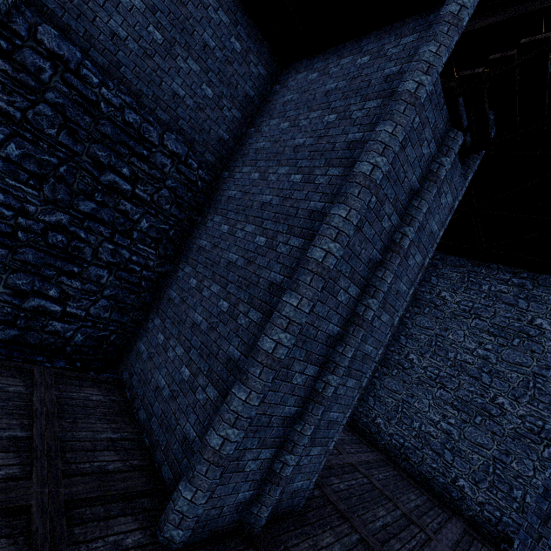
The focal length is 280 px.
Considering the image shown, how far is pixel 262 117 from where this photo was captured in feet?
26.1

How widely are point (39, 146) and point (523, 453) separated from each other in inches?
653

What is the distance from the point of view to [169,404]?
5.37m

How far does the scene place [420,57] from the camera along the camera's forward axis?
4402 millimetres

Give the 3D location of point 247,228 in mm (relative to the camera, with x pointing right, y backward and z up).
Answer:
(-624, -6148, 1029)

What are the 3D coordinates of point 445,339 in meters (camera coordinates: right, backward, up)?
(7.82, -12.80, -2.94)

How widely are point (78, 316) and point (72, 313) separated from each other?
152mm

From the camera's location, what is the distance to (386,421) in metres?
12.9

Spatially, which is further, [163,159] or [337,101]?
[163,159]

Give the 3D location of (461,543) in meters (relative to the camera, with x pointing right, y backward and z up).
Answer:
(5.48, -8.22, -7.90)

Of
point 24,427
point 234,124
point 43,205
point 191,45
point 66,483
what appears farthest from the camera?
point 234,124

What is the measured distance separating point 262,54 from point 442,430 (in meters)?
15.1

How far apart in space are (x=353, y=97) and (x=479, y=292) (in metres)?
11.3

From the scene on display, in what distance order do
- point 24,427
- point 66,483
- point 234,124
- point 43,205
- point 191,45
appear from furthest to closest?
point 234,124 → point 191,45 → point 43,205 → point 24,427 → point 66,483

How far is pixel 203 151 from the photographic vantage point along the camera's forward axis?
7.71m

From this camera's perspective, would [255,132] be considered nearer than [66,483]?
No

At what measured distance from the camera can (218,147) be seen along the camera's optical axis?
794cm

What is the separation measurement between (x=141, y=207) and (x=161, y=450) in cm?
526

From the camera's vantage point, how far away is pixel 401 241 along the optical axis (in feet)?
16.5

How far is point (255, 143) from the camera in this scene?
7.59 m

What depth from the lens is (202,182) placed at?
303 inches

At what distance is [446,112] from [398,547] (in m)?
9.30

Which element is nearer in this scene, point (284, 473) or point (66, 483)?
point (66, 483)
